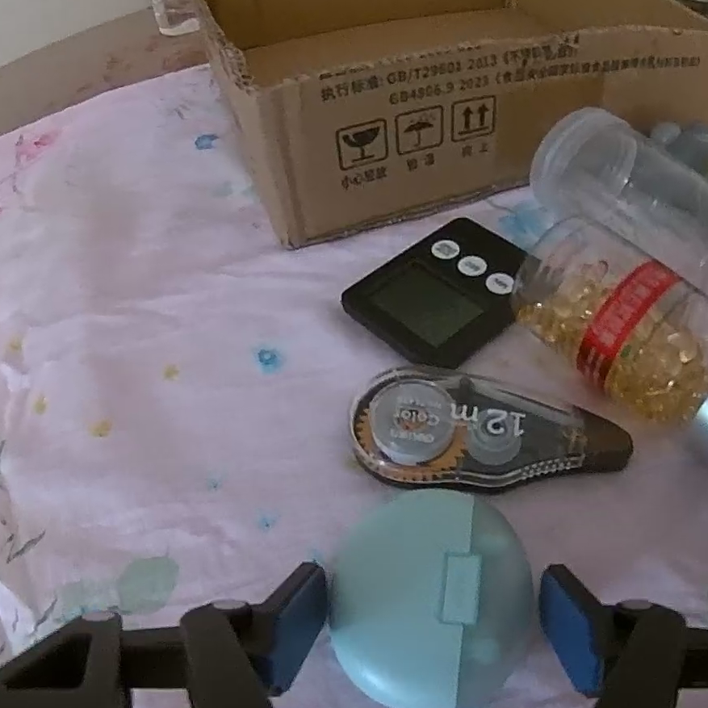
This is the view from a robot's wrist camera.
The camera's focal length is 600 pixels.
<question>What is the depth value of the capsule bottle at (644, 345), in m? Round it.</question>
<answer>Its depth is about 0.17m.</answer>
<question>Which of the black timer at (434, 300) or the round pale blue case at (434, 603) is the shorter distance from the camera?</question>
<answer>Going with the round pale blue case.</answer>
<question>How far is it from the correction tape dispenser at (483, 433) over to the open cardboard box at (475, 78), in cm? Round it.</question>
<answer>roughly 14cm</answer>
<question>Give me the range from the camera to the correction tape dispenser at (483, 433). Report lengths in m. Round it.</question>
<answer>Around 0.18m.</answer>
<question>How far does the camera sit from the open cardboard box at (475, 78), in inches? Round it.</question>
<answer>The open cardboard box at (475, 78) sits about 8in away.</answer>
